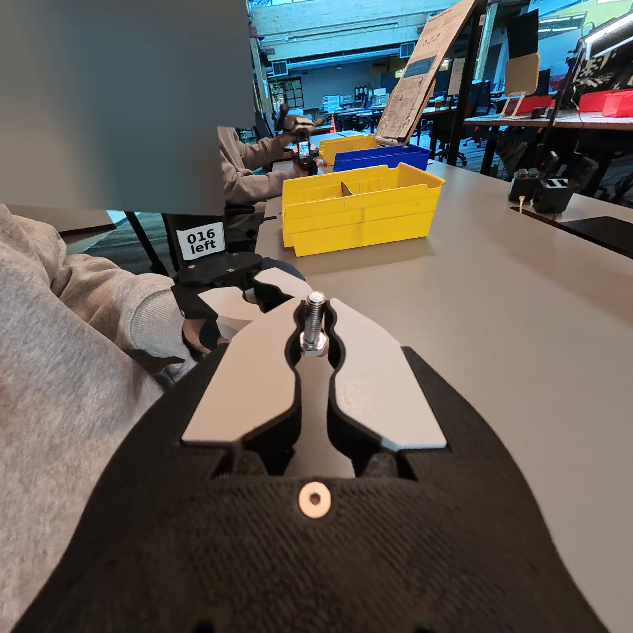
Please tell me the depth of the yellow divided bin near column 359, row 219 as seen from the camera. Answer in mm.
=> 479
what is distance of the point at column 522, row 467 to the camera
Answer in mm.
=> 196
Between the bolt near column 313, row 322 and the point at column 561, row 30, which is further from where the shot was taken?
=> point at column 561, row 30
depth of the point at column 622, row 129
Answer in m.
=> 1.32
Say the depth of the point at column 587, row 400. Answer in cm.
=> 23
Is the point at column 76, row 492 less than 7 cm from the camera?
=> No.
